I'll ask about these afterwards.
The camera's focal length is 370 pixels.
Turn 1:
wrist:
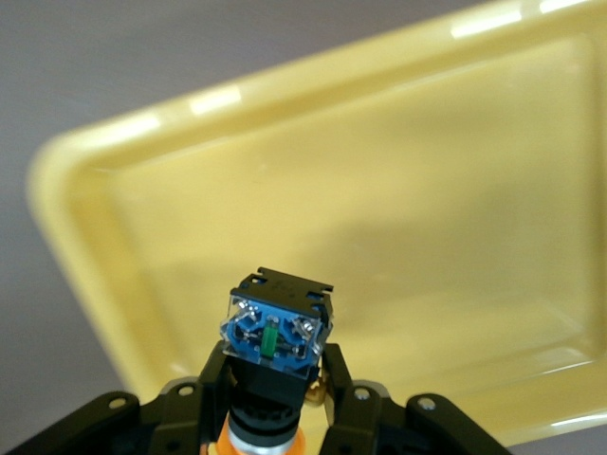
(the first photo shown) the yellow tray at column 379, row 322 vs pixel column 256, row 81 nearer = pixel column 256, row 81
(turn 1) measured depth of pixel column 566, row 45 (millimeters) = 197
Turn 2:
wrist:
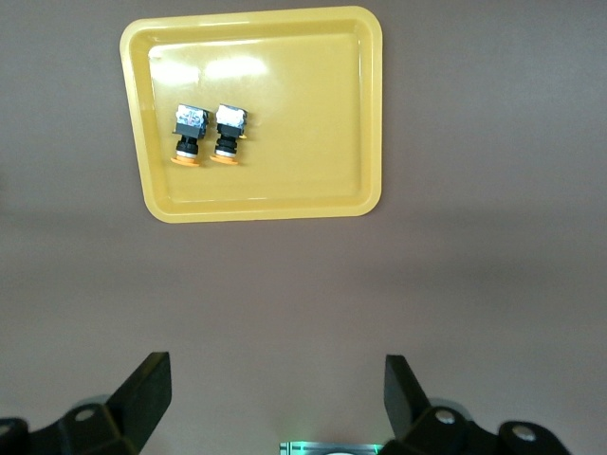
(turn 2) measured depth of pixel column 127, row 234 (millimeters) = 562
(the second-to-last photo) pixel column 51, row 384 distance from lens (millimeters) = 255
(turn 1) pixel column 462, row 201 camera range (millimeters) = 222
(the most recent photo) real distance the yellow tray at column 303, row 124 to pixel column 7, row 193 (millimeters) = 461
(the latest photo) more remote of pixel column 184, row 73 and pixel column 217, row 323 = pixel column 217, row 323
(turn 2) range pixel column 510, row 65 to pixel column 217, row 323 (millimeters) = 570
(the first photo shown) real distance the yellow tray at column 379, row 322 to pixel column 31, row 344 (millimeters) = 236
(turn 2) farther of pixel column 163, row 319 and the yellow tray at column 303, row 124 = pixel column 163, row 319
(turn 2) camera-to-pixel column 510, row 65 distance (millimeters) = 481
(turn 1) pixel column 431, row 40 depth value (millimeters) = 177
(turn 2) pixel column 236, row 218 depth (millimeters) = 524
